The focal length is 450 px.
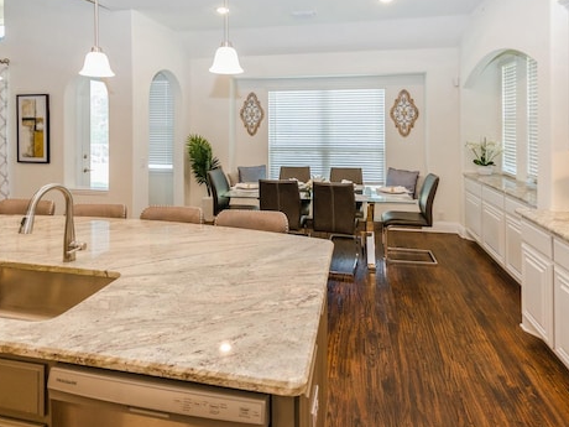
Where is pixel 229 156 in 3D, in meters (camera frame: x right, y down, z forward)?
(-0.94, -0.97, 7.66)

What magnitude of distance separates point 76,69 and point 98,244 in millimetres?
4447

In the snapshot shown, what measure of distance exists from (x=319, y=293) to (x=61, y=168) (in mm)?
5433

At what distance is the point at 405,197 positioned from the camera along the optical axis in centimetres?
499

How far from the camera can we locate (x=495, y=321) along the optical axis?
143 inches

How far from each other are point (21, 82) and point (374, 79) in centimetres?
526

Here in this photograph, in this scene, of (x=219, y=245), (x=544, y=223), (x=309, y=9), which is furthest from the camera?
(x=309, y=9)

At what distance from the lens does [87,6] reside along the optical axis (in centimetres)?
560

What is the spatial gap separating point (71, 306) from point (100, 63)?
5.82ft

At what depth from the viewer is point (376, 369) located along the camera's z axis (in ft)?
9.42

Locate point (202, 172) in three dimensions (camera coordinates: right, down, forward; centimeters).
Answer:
(-134, -66, 729)

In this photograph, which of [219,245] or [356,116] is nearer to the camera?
[219,245]

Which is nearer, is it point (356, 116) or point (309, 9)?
point (309, 9)

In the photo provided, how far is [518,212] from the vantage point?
10.8 ft

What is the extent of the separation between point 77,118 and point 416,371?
17.9 feet

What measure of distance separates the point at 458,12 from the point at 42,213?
5.43 m

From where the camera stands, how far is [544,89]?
3496 millimetres

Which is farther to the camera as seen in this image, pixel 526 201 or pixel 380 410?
pixel 526 201

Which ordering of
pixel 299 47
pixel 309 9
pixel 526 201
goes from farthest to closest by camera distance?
1. pixel 299 47
2. pixel 309 9
3. pixel 526 201

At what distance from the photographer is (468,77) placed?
6178 millimetres

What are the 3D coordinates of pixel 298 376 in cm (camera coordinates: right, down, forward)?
(3, 36, 99)

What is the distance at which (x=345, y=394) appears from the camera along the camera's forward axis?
8.48 feet

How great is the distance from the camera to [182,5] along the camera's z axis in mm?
5443
